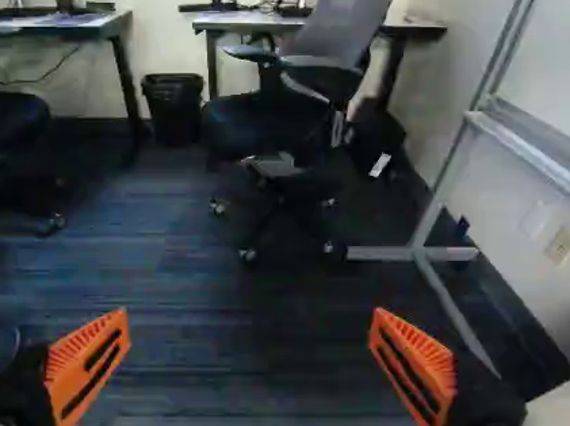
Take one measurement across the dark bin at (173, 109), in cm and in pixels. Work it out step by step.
Physical size ~ 44.5 cm
Edges: (173, 75), (173, 145)
Apparent size = 145 - 75 = 70 px
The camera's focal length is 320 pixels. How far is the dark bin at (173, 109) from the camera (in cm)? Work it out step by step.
Depth = focal length * physical size / apparent size = 320 * 44.5 / 70 = 203.4 cm
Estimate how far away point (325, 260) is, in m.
1.427
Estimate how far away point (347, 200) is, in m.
1.779
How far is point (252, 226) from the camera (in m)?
1.597
